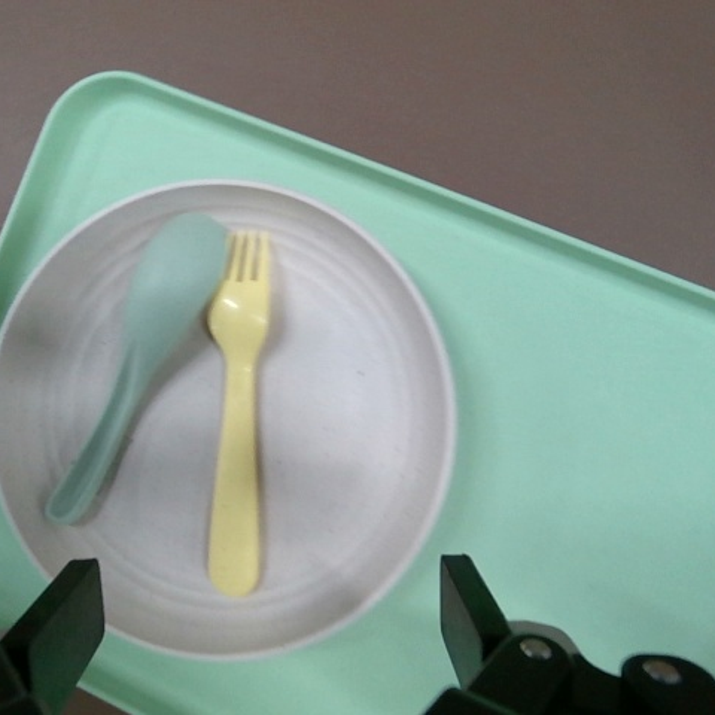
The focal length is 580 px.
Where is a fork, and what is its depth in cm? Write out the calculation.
Location: (239, 316)
Opposite edges: (239, 231), (239, 595)
Apparent size = 595 - 231 = 364 px
Physical size ~ 15.7 cm
Depth = focal length * physical size / apparent size = 580 * 15.7 / 364 = 25.0 cm
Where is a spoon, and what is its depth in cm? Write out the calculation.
Location: (176, 279)
Opposite edges: (46, 514), (208, 217)
Apparent size = sqrt((208 - 46)**2 + (514 - 217)**2) = 338 px
Physical size ~ 14.7 cm
Depth = focal length * physical size / apparent size = 580 * 14.7 / 338 = 25.2 cm
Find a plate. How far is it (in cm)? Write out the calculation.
Location: (358, 408)
Opposite edges: (40, 264), (403, 570)
Apparent size = sqrt((403 - 40)**2 + (570 - 264)**2) = 475 px
Physical size ~ 19.8 cm
Depth = focal length * physical size / apparent size = 580 * 19.8 / 475 = 24.2 cm
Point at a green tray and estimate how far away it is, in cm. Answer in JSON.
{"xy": [615, 495], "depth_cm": 24.1}
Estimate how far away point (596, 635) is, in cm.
24.0
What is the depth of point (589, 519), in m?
0.24
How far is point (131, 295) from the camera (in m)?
0.24
